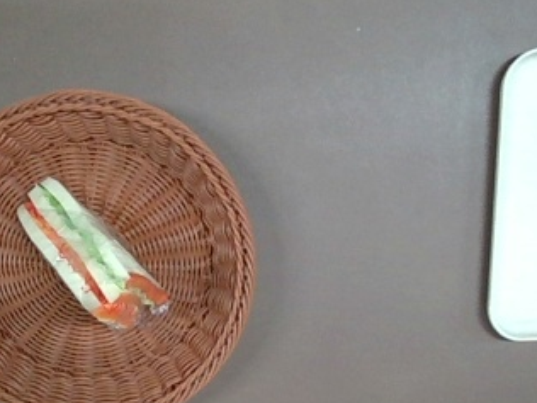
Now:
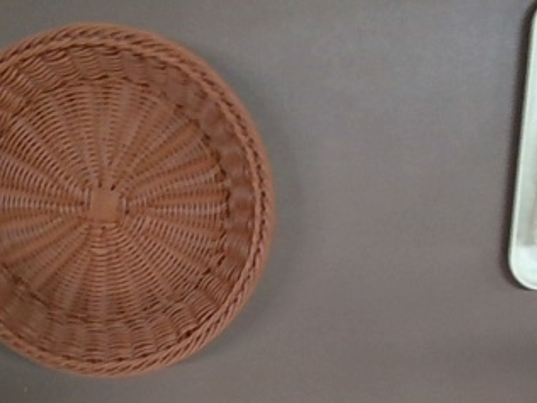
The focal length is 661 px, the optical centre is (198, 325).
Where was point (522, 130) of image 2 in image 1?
[496, 186]
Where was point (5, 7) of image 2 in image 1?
out of view
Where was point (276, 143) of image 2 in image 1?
[257, 201]
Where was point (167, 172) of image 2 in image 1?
[151, 229]
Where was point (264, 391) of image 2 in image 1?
out of view
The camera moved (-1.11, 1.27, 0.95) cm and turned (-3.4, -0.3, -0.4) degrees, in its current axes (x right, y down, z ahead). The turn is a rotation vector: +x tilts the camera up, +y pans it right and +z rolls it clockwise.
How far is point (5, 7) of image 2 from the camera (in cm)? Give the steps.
Same point in image 1: out of view, so can't triangulate
Estimated depth ~ 56.3 cm
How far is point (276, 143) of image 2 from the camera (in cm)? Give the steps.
Same point in image 1: (257, 201)
Lens distortion: small
Without the rotation = (257, 201) rotated by (3.4, 0.3, 0.4) degrees = (262, 160)
Parallax in y = 160 - 143 = 17 px
Pixels from centre = 160 - 325 = -165 px
Depth = (focal length * move down - pixels from centre * move ahead) / parallax = (661 * 1.27 - (-165) * 0.95) / 17 = (839.47 - (-156.75)) / 17 = 996.22 / 17 = 58.6 cm
